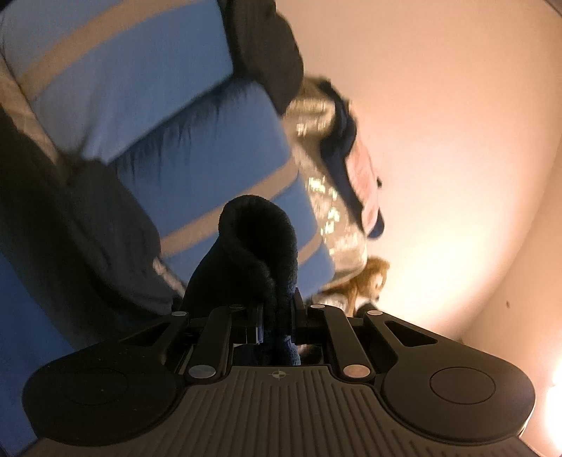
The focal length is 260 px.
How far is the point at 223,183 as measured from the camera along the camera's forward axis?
427 millimetres

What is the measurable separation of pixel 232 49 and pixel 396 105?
57.3 cm

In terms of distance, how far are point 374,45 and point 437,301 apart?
175.2 cm

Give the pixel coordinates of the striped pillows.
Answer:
[218, 165]

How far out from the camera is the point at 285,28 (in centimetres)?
38.7

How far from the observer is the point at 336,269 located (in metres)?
0.906

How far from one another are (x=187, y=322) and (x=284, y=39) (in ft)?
1.650

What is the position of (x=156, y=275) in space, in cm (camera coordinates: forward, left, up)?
(42.3, 22.2, -7.1)

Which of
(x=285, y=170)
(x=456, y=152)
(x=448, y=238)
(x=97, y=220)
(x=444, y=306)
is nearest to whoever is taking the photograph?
(x=97, y=220)

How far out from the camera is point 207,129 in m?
0.367

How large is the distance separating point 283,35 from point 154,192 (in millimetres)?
372

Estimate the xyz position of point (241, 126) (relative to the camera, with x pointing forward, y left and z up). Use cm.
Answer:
(38.8, 6.4, 17.4)

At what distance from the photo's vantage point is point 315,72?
1.941 feet

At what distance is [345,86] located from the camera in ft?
2.063

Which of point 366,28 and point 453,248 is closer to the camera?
point 366,28

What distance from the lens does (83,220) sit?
0.279 meters

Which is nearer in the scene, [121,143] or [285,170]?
[121,143]

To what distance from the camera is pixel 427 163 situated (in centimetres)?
83.8

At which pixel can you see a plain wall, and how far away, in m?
[439, 123], 0.724 m
